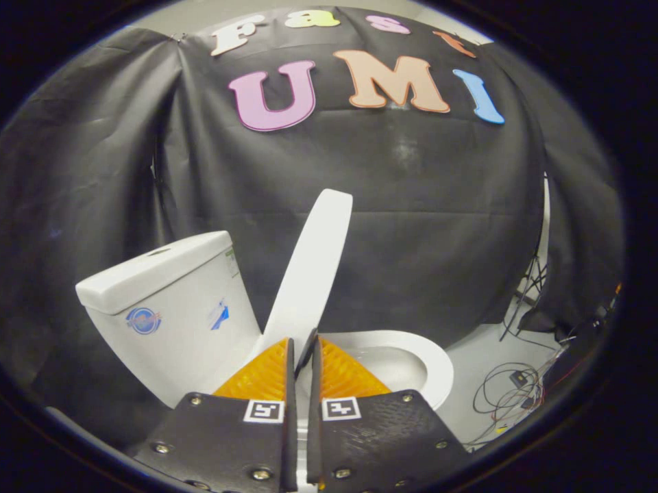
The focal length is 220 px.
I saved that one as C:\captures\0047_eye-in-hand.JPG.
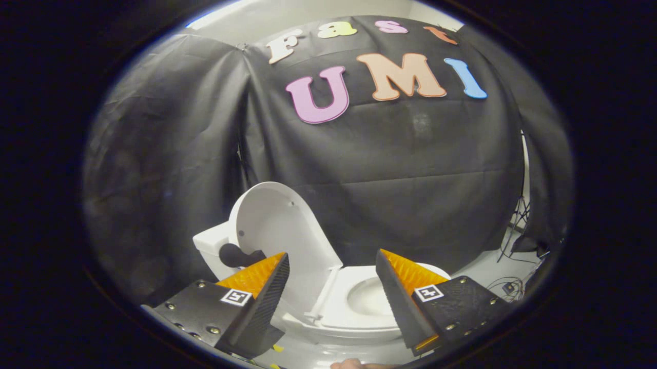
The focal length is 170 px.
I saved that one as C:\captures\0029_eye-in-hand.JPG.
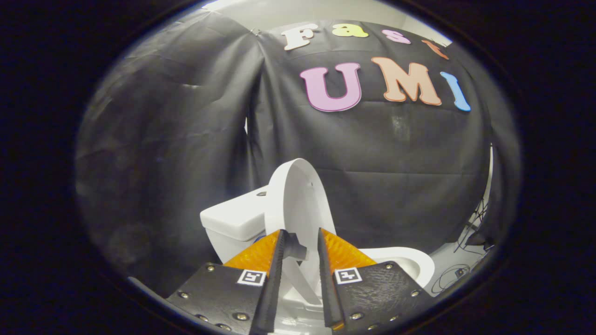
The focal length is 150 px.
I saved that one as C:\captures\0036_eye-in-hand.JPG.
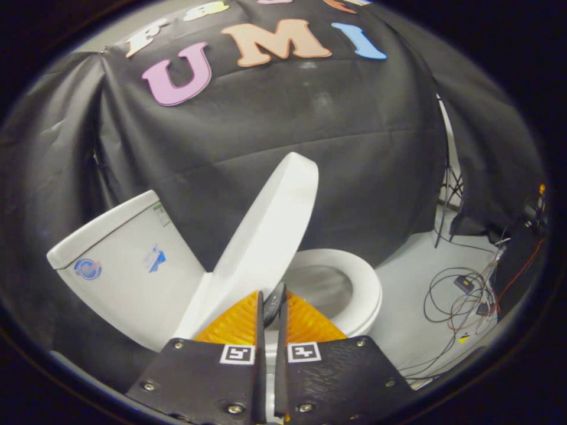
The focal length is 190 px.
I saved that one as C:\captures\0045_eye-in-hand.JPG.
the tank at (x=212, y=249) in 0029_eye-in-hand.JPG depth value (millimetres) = 234
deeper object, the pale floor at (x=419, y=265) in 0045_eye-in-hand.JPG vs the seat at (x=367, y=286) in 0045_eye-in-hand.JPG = pale floor
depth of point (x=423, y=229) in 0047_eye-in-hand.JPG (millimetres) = 681
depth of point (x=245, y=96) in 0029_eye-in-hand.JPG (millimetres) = 686
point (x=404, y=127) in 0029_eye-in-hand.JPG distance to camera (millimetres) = 621
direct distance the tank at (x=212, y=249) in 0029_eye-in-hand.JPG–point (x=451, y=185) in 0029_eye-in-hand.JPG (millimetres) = 829
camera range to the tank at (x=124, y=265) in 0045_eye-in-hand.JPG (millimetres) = 260
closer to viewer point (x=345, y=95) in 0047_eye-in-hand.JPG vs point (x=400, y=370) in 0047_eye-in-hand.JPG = point (x=400, y=370) in 0047_eye-in-hand.JPG
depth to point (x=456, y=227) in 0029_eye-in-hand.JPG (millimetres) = 619
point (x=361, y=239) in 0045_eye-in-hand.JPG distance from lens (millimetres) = 783
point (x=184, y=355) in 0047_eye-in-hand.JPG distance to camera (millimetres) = 245
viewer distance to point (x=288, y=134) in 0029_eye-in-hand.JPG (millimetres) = 802
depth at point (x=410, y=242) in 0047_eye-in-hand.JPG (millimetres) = 696
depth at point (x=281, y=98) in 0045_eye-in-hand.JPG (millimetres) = 571
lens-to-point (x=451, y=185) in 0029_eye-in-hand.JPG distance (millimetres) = 597
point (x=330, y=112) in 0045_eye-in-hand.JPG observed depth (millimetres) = 583
